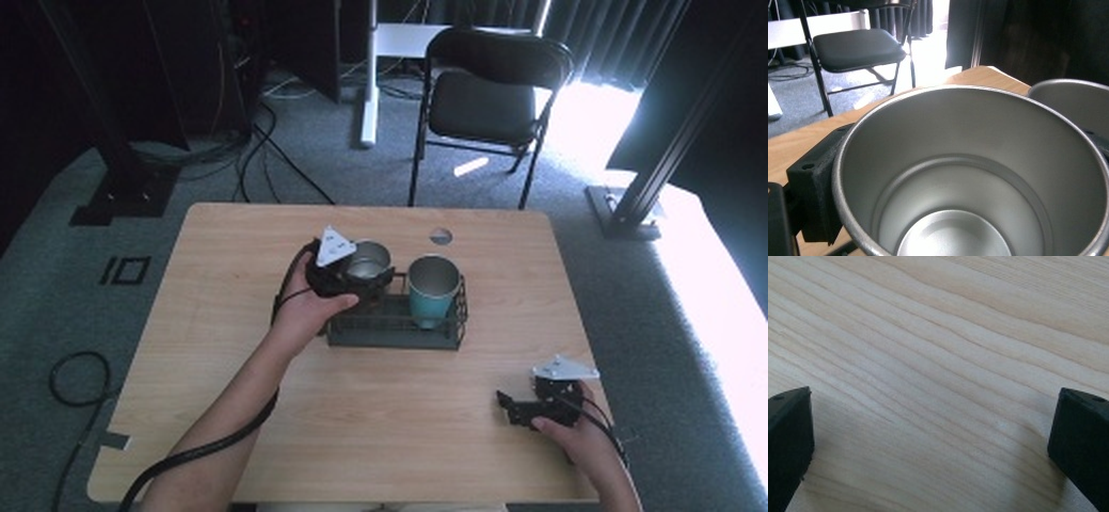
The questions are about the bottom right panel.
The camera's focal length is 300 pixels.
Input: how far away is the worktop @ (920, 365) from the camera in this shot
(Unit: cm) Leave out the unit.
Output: 11.9
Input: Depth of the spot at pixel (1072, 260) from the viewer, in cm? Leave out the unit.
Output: 15.7
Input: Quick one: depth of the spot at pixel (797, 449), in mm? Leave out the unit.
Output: 76
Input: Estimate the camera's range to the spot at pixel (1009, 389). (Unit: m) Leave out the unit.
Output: 0.118
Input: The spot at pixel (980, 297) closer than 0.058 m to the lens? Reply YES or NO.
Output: NO
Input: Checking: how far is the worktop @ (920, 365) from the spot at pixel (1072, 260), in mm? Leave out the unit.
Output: 98
